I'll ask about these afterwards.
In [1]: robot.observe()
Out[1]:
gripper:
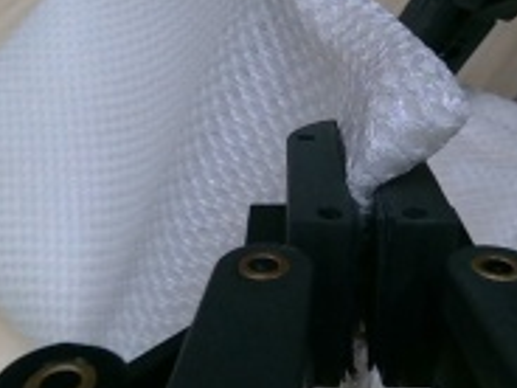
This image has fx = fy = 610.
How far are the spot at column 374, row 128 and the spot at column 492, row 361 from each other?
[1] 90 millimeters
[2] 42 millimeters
[2] 42 millimeters
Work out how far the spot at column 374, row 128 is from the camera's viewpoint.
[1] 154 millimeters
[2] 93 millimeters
[2] 93 millimeters
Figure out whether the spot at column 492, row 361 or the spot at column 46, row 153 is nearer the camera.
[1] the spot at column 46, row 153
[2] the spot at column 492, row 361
[2] the spot at column 492, row 361
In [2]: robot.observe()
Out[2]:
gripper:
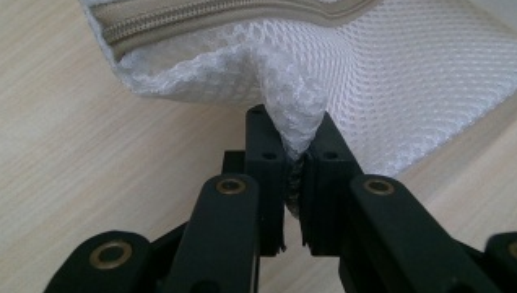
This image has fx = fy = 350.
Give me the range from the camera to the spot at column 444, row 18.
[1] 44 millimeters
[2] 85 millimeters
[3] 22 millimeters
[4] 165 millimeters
[4] 165 millimeters
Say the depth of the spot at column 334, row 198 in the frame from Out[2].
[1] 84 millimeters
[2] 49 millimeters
[1] 84 millimeters
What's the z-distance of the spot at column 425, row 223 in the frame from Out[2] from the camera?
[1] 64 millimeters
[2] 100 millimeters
[1] 64 millimeters
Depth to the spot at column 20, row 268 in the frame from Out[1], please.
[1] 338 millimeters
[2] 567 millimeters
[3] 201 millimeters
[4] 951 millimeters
[3] 201 millimeters
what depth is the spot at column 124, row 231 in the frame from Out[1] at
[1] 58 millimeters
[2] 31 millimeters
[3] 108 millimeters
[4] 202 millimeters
[4] 202 millimeters
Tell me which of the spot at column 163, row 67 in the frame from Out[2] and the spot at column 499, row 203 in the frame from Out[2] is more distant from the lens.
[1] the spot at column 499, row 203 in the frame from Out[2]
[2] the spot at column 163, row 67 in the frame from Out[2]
[1] the spot at column 499, row 203 in the frame from Out[2]
